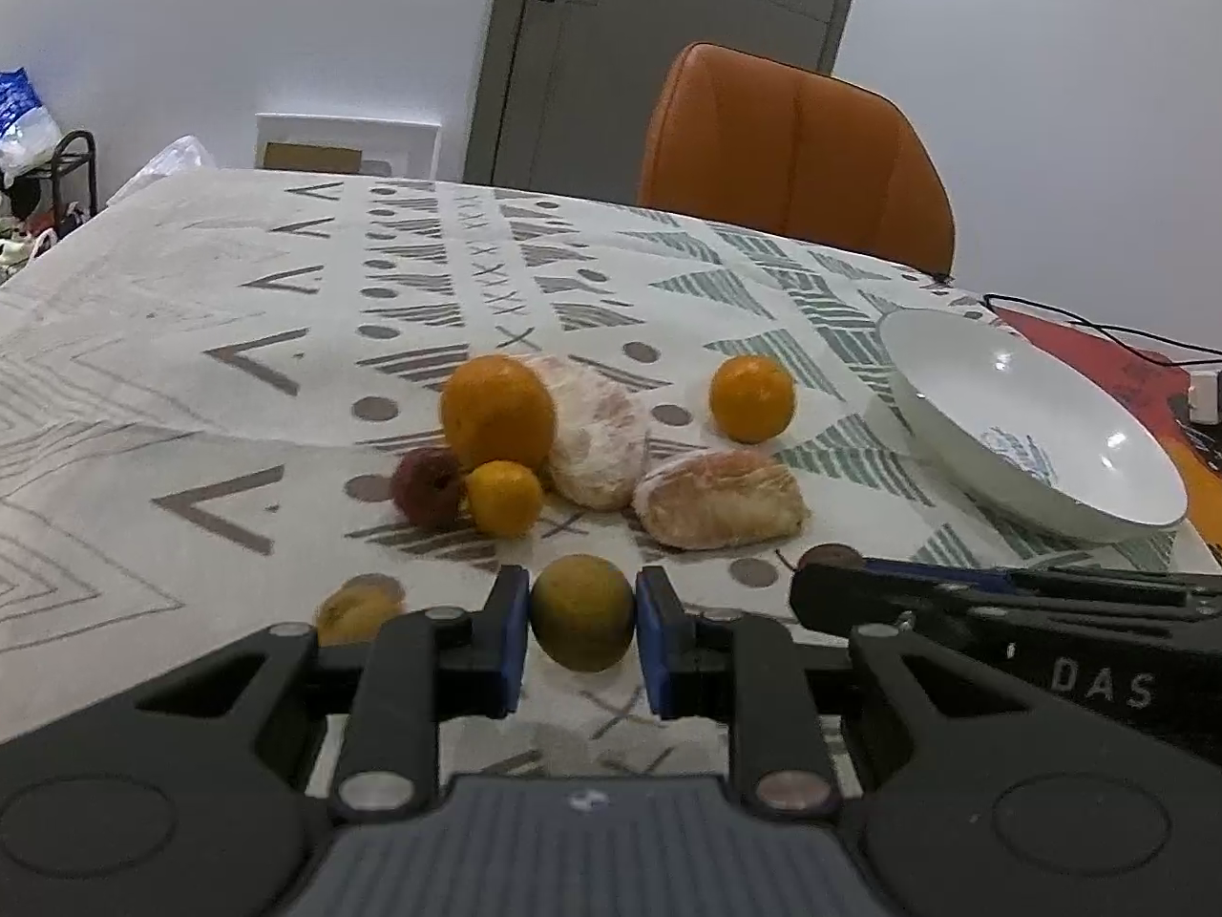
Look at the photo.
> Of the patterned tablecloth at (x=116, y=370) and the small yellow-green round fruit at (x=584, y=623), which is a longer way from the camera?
patterned tablecloth
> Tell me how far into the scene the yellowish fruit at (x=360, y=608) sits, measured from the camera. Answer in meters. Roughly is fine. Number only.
0.16
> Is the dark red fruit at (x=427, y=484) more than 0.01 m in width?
Yes.
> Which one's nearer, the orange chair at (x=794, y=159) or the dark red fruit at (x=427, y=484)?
dark red fruit
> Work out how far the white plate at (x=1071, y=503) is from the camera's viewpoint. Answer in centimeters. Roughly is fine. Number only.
25
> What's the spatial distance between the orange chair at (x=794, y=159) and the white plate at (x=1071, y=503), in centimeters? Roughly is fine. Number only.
72
